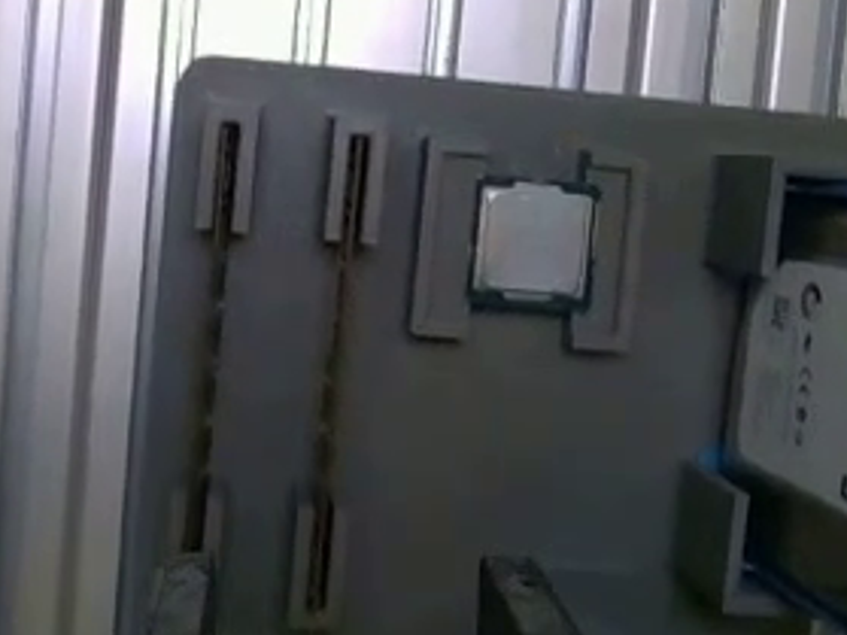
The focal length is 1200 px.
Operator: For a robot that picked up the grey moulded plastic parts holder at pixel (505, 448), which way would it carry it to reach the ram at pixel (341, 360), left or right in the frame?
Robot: left
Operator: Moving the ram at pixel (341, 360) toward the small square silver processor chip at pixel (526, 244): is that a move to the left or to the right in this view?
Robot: right
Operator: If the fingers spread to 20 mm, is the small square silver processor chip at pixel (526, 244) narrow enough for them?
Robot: no
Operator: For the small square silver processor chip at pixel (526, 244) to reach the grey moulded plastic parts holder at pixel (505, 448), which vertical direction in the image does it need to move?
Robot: down
